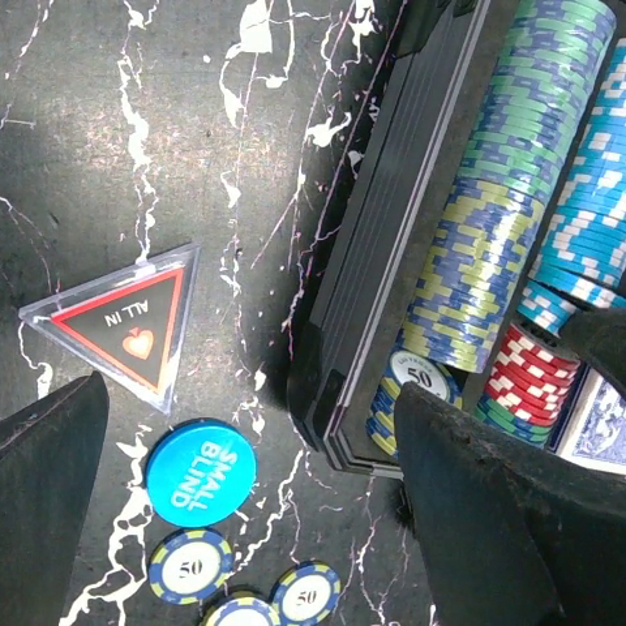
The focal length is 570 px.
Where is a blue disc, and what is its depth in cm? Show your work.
Position in the image: (201, 466)
Opposite edges: (158, 514), (239, 433)
Apparent size = √((239 − 158)² + (514 − 433)²) = 115 px
Physical size ≈ 5.0 cm
Distance from the camera = focal length × physical size ÷ apparent size = 570 × 5.0 ÷ 115 = 24.8 cm
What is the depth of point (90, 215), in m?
0.21
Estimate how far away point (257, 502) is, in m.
0.27
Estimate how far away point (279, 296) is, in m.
0.25
